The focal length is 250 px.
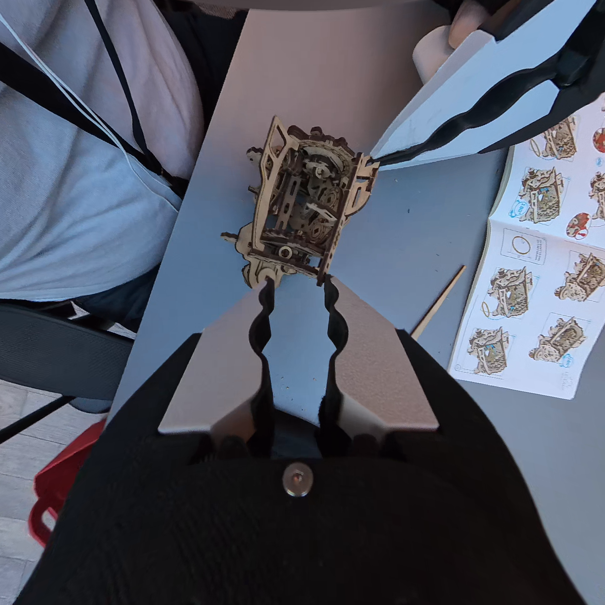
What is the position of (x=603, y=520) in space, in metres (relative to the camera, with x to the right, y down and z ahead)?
(0.331, 0.240, 0.280)

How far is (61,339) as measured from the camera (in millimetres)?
318

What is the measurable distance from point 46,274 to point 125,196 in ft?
0.324

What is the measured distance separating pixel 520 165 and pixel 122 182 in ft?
1.136

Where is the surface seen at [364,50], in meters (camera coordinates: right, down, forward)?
(0.051, -0.205, 0.207)

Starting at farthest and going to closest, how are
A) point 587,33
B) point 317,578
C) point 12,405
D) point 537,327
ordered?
1. point 12,405
2. point 537,327
3. point 587,33
4. point 317,578

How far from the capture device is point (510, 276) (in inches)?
9.19

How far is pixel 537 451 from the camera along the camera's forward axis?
0.263 meters

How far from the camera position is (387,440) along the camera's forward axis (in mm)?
63

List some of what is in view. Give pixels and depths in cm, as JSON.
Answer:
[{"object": "thin wooden stick", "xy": [438, 304], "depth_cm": 23.4}, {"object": "grey table", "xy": [409, 229], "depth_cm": 22.7}, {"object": "open instruction booklet", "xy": [537, 262], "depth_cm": 23.4}]

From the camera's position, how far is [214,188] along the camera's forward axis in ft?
0.681

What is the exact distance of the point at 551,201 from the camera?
22.7cm

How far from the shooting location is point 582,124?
0.226m

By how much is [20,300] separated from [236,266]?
0.339 meters

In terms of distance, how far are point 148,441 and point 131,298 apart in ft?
1.105

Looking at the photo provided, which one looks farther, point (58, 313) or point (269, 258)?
point (58, 313)

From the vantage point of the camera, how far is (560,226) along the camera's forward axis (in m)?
0.235
